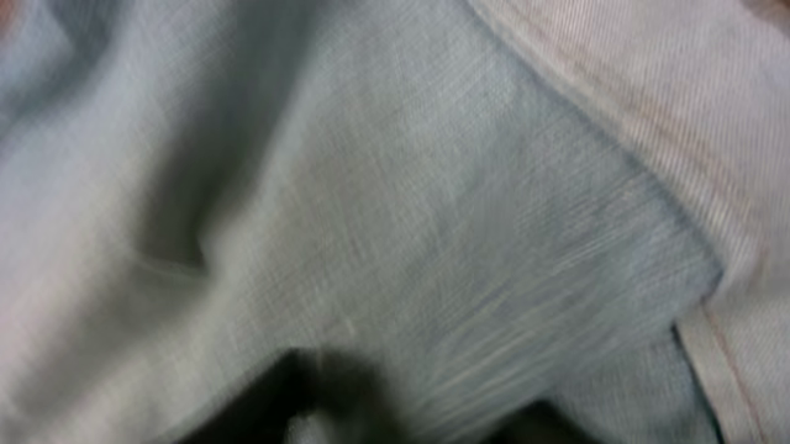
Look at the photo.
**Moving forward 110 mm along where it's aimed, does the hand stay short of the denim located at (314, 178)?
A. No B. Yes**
A. No

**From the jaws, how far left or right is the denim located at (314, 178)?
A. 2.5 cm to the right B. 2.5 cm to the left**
B. 2.5 cm to the left

